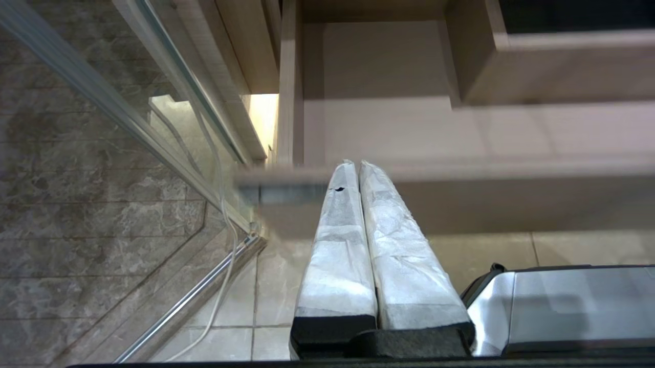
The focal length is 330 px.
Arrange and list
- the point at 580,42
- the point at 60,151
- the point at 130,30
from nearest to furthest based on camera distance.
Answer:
1. the point at 130,30
2. the point at 580,42
3. the point at 60,151

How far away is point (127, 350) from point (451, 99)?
673mm

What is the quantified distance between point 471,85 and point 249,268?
49.6 centimetres

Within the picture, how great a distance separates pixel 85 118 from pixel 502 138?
2.750 ft

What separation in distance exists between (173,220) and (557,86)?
0.69 m

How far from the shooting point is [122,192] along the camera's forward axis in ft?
2.24

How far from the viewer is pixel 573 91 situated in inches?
18.38

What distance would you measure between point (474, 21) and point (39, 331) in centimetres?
85.9

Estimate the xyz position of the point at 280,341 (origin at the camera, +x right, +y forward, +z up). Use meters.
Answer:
(-0.082, 0.597, -0.272)

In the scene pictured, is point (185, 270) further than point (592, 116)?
Yes

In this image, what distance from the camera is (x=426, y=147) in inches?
18.44

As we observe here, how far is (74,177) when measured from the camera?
2.275 feet

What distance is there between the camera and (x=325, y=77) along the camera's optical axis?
0.52m

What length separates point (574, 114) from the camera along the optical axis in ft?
1.57

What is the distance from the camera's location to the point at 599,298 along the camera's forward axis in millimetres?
427

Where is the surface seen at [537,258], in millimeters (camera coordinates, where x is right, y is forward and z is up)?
(431, 677, -141)

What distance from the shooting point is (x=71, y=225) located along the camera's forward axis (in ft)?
2.14

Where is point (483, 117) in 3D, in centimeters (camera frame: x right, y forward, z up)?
(22.8, 48.1, 10.5)

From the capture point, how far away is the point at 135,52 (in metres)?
0.29

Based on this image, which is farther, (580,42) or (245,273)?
(245,273)

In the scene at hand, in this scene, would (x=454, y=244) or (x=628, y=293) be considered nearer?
(x=628, y=293)

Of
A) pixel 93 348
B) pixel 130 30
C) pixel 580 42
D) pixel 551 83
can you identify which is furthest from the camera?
pixel 93 348

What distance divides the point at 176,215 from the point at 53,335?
11.05 inches
